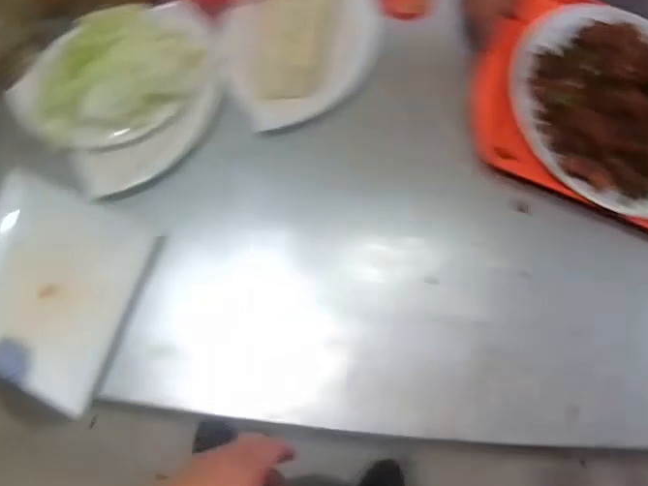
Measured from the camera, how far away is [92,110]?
0.657 metres

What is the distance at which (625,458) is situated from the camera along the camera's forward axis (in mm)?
1258

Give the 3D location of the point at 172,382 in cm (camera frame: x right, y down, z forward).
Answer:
(-17.4, 15.9, 65.5)

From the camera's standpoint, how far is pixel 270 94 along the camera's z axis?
0.691 metres

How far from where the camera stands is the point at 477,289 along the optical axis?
0.653 m

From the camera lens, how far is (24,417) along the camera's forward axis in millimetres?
1294

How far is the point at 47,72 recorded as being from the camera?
0.673m

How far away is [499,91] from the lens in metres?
0.676

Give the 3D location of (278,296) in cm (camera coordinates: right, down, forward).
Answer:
(-5.2, 6.1, 68.4)

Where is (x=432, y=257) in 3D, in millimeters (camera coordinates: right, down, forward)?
(122, 16, 664)

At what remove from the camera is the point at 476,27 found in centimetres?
69.0

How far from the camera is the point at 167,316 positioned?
26.36 inches
